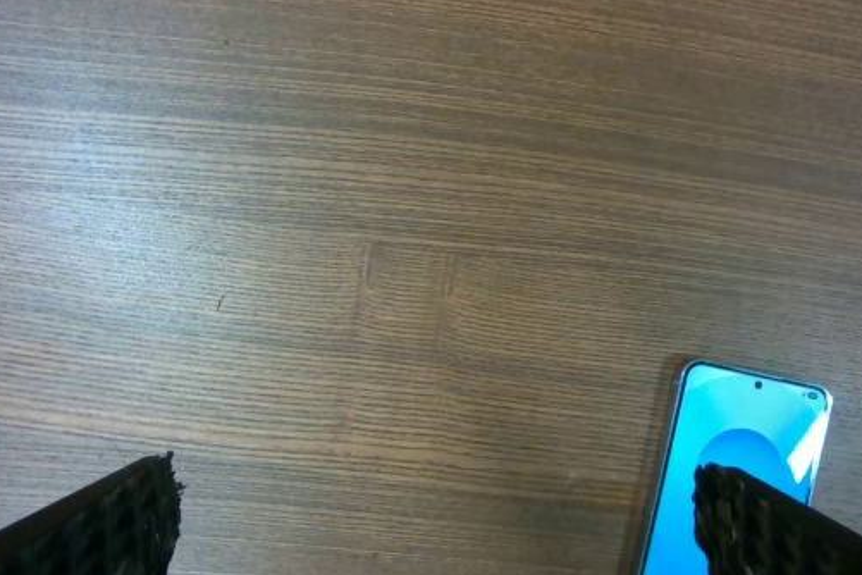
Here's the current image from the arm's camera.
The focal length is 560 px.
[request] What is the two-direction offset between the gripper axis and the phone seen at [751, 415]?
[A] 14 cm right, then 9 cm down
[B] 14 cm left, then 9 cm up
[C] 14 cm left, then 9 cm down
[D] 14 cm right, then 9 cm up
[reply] [A] 14 cm right, then 9 cm down
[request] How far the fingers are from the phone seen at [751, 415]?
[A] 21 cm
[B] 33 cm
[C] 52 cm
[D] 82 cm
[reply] [A] 21 cm
